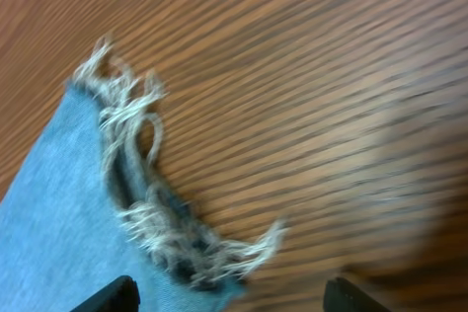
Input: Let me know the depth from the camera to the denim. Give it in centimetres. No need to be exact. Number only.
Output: 20
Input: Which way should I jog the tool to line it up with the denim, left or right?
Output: left
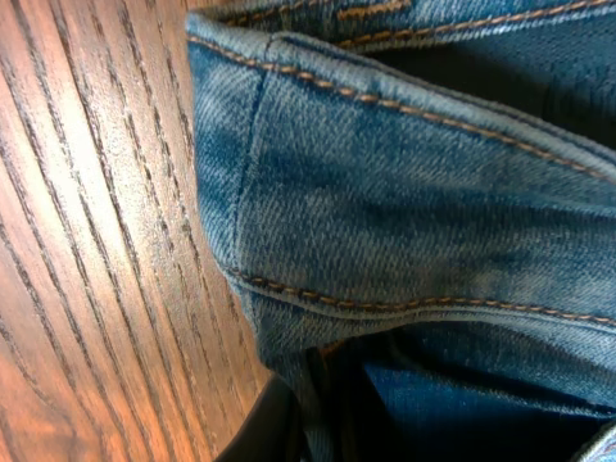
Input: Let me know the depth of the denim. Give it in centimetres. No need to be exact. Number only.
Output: 7
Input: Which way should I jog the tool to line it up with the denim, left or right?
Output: right
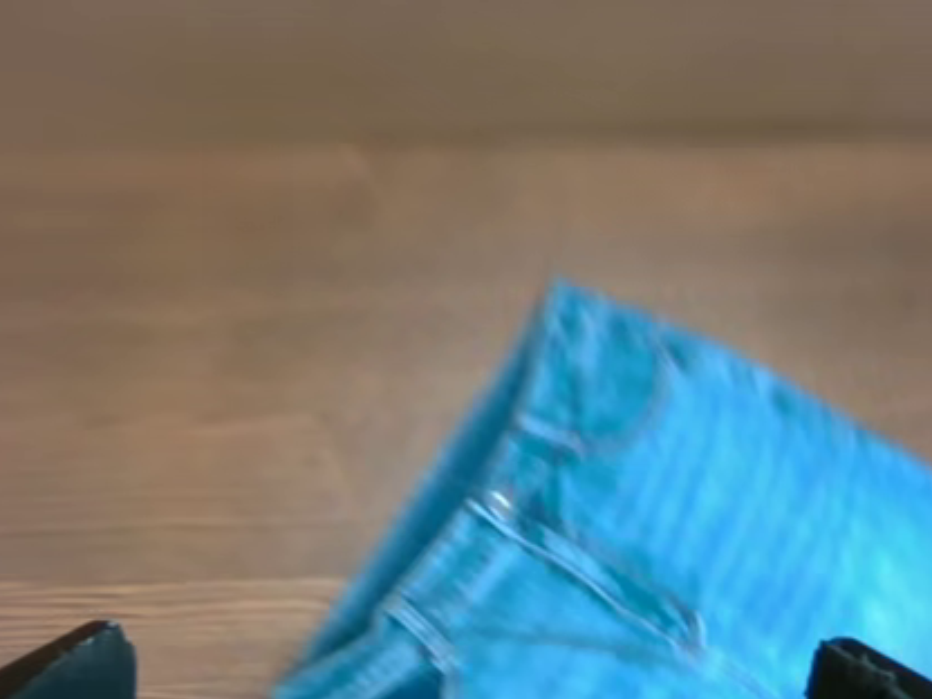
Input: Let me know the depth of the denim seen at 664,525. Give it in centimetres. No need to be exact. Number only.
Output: 52
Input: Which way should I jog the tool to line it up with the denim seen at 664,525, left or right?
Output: right
